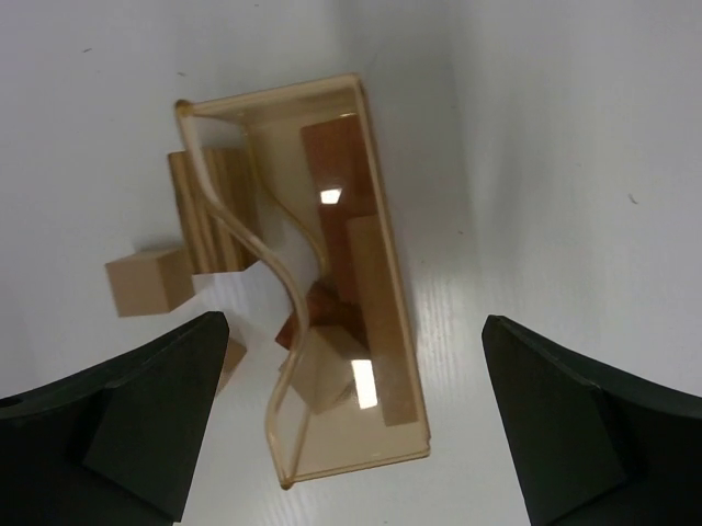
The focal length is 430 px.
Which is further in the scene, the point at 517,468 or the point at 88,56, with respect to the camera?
the point at 88,56

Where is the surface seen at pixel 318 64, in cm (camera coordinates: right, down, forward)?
(-2.0, -10.0, 21.1)

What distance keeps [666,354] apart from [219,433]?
260mm

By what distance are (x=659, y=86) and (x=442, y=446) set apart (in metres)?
0.218

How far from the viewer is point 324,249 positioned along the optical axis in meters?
0.232

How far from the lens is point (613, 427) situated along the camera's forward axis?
0.249 feet

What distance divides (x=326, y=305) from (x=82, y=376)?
136 mm

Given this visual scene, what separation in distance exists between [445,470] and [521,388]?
16.6 centimetres

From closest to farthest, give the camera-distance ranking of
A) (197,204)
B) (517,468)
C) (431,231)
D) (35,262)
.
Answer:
(517,468)
(197,204)
(431,231)
(35,262)

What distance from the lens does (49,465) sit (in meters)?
0.067

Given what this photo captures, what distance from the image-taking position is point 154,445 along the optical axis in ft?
0.329

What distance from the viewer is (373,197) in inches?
8.13

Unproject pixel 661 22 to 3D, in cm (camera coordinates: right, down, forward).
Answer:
(13.6, -11.1, 19.2)

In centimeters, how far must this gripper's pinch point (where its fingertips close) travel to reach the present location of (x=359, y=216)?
7.5

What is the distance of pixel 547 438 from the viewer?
0.335 ft

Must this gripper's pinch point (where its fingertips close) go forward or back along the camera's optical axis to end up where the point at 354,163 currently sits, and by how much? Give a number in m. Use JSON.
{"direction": "forward", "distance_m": 0.057}

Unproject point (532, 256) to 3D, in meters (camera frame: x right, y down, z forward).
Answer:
(0.090, -0.006, 0.222)

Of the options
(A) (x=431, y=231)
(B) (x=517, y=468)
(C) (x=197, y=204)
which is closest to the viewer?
(B) (x=517, y=468)

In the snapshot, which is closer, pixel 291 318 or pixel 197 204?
pixel 197 204

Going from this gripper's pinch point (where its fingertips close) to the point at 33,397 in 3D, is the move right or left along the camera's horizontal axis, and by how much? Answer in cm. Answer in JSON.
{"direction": "left", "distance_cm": 5.9}

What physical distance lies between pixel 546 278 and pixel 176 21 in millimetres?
229

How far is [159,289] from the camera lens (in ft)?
0.716

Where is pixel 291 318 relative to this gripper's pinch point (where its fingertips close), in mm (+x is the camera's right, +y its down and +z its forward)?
(-34, 5, 84)

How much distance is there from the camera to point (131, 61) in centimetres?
21.9

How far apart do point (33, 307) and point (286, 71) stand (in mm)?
207

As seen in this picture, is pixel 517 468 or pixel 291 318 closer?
pixel 517 468

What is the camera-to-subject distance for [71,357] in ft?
0.869
